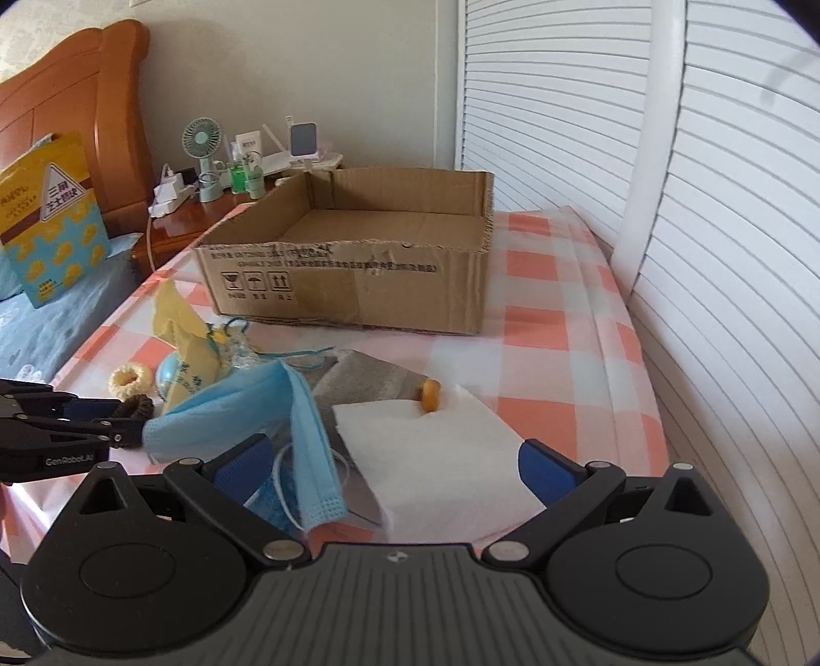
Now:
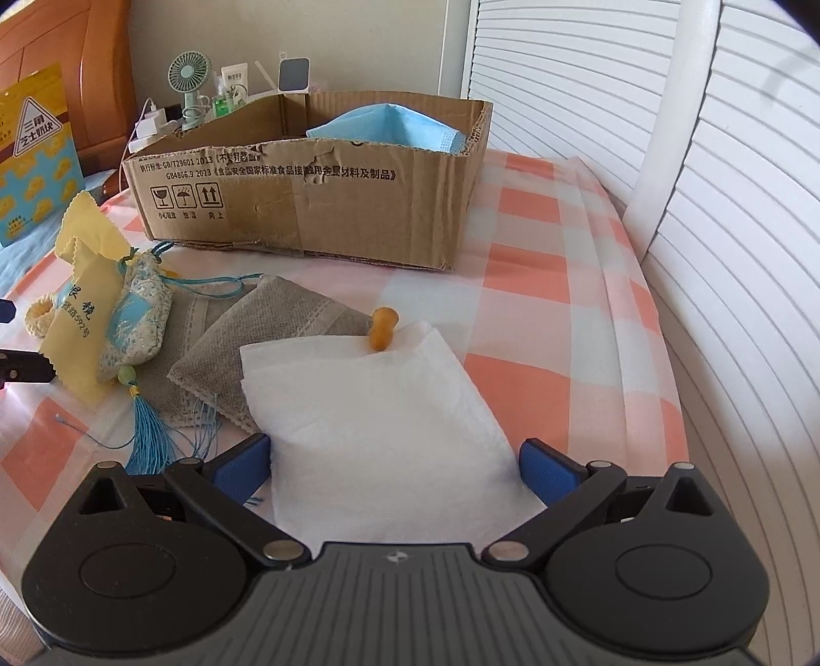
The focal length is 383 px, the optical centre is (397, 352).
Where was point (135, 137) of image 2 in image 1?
[155, 202]
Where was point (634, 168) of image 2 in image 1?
[618, 215]
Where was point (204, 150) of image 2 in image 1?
[274, 245]
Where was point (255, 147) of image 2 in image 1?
[322, 246]
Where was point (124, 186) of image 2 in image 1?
[156, 253]
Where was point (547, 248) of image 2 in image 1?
[549, 304]
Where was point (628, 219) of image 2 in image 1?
[615, 262]
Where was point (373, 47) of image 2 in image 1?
[371, 105]
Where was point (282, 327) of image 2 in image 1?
[367, 390]
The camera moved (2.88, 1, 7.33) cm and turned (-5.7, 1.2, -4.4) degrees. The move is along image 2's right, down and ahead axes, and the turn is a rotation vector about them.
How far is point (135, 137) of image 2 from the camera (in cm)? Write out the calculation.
Match in image 1: (155, 202)
Lens distortion: too large to triangulate
Depth by eye ≈ 63.5 cm
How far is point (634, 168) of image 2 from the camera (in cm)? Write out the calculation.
Match in image 1: (618, 215)
Lens distortion: too large to triangulate
Depth by eye ≈ 34.5 cm
